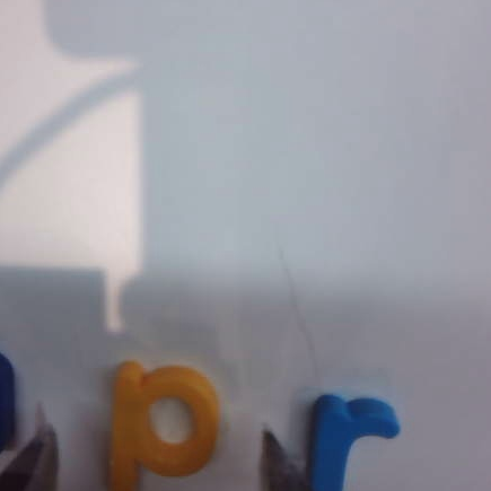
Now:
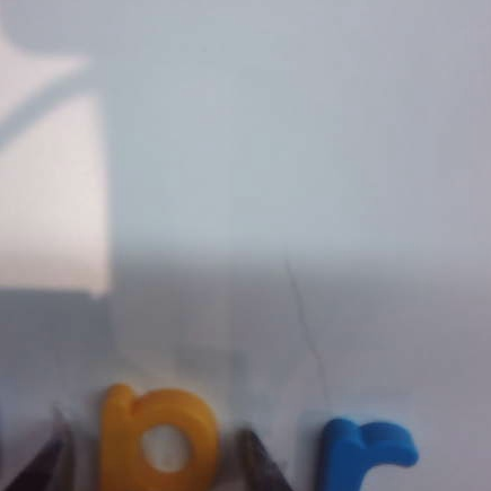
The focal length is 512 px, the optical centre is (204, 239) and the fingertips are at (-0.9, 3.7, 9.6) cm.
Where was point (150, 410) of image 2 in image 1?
[158, 384]
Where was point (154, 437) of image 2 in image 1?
[160, 408]
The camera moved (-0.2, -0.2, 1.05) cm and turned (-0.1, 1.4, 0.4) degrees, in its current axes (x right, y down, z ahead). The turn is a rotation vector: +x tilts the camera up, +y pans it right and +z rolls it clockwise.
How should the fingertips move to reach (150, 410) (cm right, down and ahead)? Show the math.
Same point in image 1: (158, 384)
Lens distortion: small
Corrected for the turn = (158, 384) rotated by (0.1, -1.4, -0.4) degrees = (146, 384)
Shift in y = 384 - 410 = -26 px
Pixels from centre = 384 - 239 = 145 px
Depth = (focal length · move down - pixels from centre · move ahead) / shift = (512 · (-0.2) - 145 · 1.05) / (-26) = (-102.4 - 152.25) / (-26) = -254.65 / (-26) = 9.8 cm
Right of the camera = (x - centre x) · depth / focal length = (150 - 204) · 9.8 / 512 = -1.0 cm
Down from the camera = (y - centre y) · depth / focal length = (410 - 239) · 9.8 / 512 = 3.3 cm
From the fingertips = (right, down, depth) - fingertips = (-1.0, 3.3, 9.8) - (-0.9, 3.7, 9.6) = (-0.1, -0.4, 0.2) cm
Would closing now pinch that exact spot? yes
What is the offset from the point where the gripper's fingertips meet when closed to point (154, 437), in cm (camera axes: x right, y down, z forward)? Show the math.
Same point in image 1: (160, 408)
Lens distortion: small
Corrected for the turn = (160, 408) rotated by (0.1, -1.4, -0.4) degrees = (149, 408)
Shift in y = 408 - 437 = -29 px
Pixels from centre = 408 - 239 = 169 px
Depth = (focal length · move down - pixels from centre · move ahead) / shift = (512 · (-0.2) - 169 · 1.05) / (-29) = (-102.4 - 177.45) / (-29) = -279.85 / (-29) = 9.7 cm
Right of the camera = (x - centre x) · depth / focal length = (154 - 204) · 9.7 / 512 = -0.9 cm
Down from the camera = (y - centre y) · depth / focal length = (437 - 239) · 9.7 / 512 = 3.8 cm
From the fingertips = (right, down, depth) - fingertips = (-0.9, 3.8, 9.7) - (-0.9, 3.7, 9.6) = (0.0, 0.1, 0.1) cm
Would closing now pinch that exact spot? yes
